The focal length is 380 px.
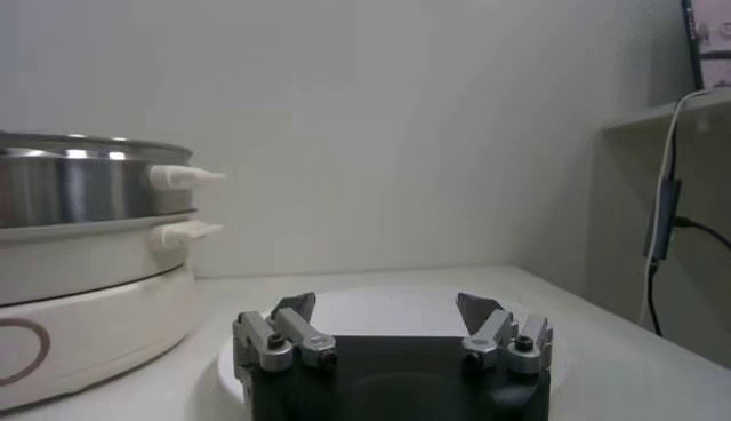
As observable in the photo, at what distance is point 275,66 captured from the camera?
707 mm

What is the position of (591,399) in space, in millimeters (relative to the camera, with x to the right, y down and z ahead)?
(177, 150, 296)

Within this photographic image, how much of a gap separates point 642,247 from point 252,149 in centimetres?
85.3

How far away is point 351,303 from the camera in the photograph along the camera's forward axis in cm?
49.3

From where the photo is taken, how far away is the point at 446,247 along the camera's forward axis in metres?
0.769

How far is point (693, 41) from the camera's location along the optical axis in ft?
2.367

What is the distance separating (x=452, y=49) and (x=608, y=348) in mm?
579

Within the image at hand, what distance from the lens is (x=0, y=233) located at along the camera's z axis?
27.8 cm

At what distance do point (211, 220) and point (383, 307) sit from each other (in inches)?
16.29

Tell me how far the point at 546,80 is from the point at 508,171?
19.5 cm

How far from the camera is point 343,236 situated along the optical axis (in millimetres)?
748

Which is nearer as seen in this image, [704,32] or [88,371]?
[88,371]

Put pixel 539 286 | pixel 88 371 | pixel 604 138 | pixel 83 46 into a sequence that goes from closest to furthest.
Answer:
pixel 88 371
pixel 539 286
pixel 83 46
pixel 604 138

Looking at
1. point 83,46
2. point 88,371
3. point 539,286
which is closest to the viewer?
point 88,371

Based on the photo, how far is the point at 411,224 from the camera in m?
0.759

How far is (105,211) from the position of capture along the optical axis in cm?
32.6

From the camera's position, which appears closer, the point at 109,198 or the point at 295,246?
the point at 109,198

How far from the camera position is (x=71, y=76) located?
2.241 ft

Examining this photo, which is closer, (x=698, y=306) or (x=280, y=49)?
(x=280, y=49)

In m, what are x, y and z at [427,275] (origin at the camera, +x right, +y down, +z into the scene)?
(0.111, 0.120, 0.714)

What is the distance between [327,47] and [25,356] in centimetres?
62.6

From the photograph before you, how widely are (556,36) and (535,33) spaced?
46mm

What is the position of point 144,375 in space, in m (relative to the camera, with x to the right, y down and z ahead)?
(-0.217, 0.157, 0.357)
